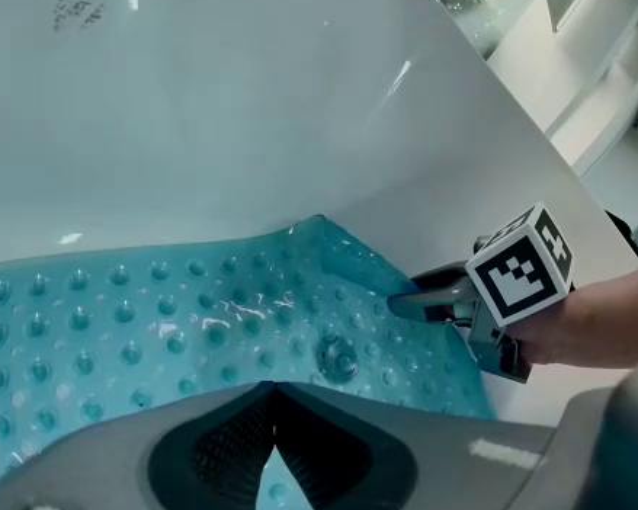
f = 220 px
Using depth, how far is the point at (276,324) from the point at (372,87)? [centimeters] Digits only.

27.2

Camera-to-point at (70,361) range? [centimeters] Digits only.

9.1

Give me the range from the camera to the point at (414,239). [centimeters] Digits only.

34.3

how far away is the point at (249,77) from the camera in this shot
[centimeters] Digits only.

15.8

